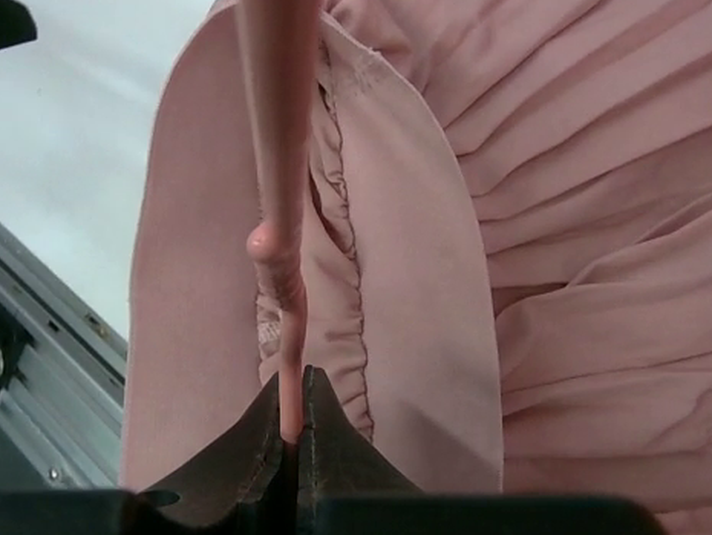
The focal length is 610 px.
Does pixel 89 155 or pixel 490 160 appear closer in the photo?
pixel 490 160

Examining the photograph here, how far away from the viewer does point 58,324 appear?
42.5 centimetres

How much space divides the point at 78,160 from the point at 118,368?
0.513ft

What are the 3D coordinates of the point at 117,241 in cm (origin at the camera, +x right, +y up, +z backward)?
(-16.4, 1.8, -40.6)

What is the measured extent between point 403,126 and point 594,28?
11.0 cm

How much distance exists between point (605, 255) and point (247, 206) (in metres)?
0.162

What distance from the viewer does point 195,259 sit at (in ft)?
0.605

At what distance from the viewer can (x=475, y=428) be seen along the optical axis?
0.213 m

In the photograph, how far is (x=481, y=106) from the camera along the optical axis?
280 mm

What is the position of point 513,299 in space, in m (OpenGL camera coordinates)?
(0.072, -0.015, -0.282)

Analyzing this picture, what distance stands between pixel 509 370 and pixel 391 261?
0.274 ft

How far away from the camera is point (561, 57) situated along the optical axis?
0.897 ft

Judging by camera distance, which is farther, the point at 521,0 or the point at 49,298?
the point at 49,298

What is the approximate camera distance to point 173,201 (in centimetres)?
18.0

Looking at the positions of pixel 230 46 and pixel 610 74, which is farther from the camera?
pixel 610 74

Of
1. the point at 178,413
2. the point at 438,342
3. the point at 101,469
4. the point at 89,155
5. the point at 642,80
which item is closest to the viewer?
the point at 178,413

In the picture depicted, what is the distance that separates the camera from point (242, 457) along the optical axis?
0.088 metres

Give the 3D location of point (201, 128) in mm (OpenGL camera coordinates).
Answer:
(-46, 42, -181)

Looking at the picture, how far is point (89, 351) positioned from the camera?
408 millimetres

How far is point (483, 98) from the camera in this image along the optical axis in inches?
11.04

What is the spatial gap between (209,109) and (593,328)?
0.605ft

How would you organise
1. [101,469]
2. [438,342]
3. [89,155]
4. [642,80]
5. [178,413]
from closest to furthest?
[178,413] → [438,342] → [642,80] → [101,469] → [89,155]

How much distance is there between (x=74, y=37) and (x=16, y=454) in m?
0.315
